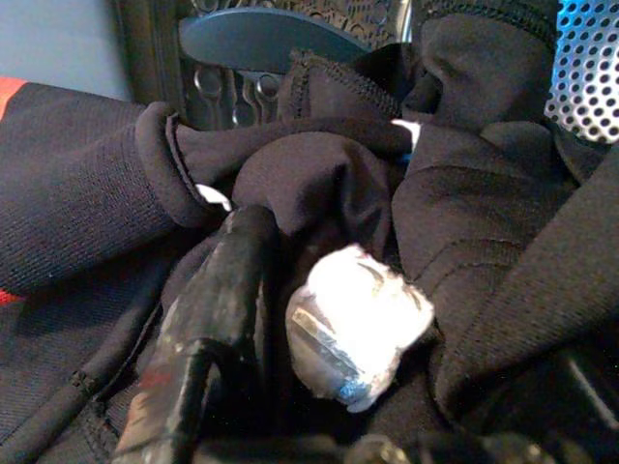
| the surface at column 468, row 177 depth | 96 millimeters |
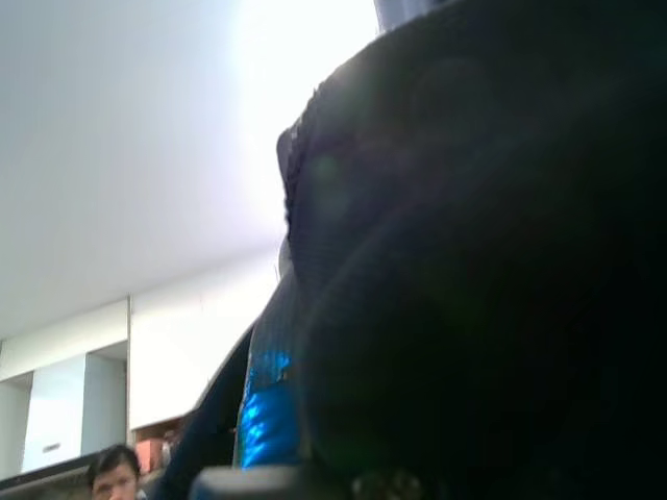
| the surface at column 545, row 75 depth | 69 millimeters |
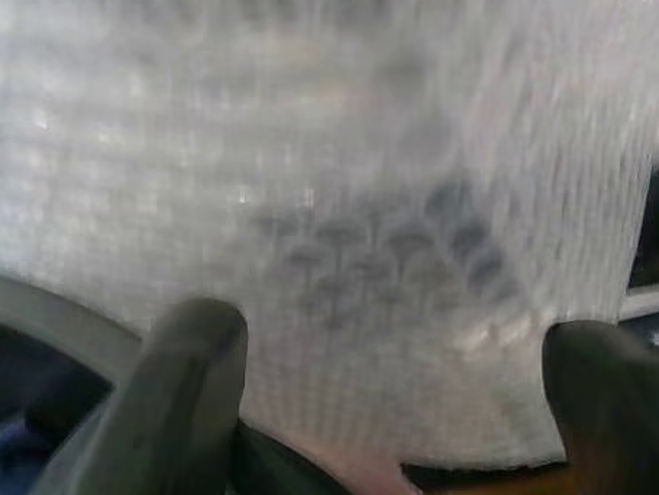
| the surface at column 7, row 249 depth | 120 millimeters |
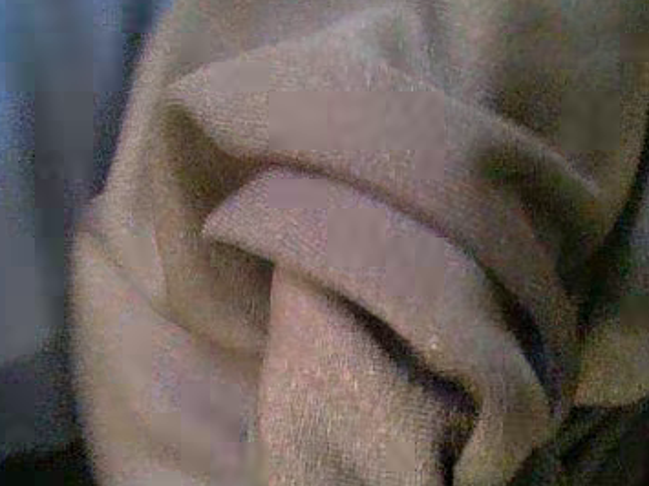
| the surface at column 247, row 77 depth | 78 millimeters |
